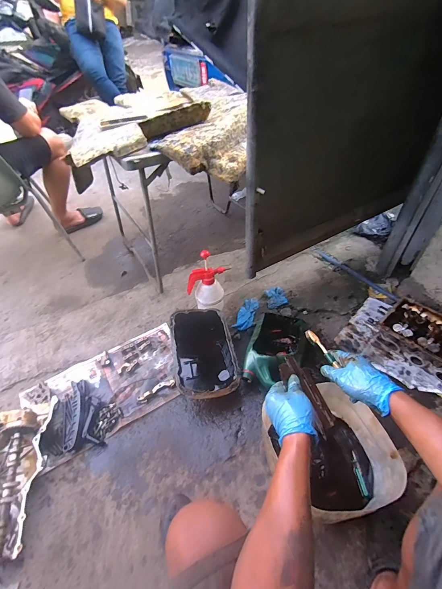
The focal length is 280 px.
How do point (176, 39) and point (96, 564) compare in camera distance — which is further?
point (176, 39)

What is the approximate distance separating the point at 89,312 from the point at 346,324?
1090 mm

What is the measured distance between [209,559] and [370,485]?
619 mm

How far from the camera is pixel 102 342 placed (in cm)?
113.8

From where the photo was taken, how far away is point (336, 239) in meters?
1.54

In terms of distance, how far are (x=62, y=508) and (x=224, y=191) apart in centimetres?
162.7

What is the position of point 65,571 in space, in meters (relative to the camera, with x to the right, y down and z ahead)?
(-0.373, 0.666, 0.679)

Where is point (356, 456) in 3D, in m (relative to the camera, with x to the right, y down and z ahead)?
(0.378, 0.453, 0.792)

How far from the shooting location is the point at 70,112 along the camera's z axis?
1.14m

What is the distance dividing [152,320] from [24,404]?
0.53 m

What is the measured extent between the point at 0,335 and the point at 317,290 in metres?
1.38

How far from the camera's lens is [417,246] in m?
1.12

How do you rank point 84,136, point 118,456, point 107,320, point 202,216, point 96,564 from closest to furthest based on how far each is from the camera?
point 96,564
point 118,456
point 84,136
point 107,320
point 202,216

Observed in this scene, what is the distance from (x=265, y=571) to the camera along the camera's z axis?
29.3 cm

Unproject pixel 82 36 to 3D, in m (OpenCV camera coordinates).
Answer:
(-1.018, -1.892, 2.075)

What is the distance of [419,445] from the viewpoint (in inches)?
15.76

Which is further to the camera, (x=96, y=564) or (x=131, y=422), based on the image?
(x=131, y=422)

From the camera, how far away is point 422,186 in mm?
1013

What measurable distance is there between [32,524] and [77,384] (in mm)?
380

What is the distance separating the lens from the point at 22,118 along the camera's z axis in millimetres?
1231

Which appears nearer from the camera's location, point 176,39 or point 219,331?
point 219,331

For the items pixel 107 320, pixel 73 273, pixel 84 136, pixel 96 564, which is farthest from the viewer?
pixel 73 273

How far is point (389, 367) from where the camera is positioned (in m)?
0.98
